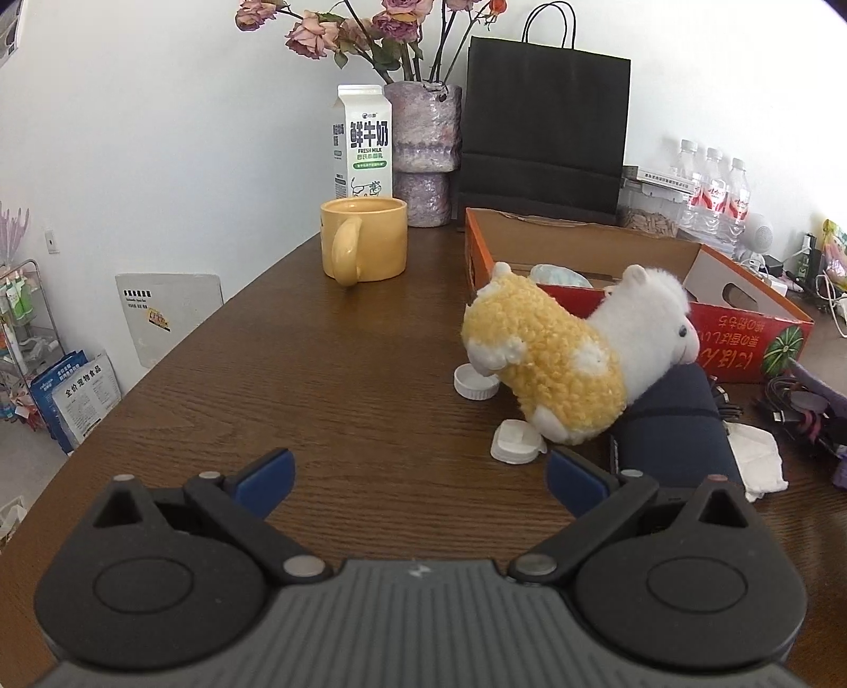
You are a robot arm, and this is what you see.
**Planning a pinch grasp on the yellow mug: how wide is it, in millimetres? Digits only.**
93

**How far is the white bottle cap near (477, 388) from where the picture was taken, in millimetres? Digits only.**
247

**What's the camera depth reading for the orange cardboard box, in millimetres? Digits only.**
237

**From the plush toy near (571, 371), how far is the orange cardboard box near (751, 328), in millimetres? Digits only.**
204

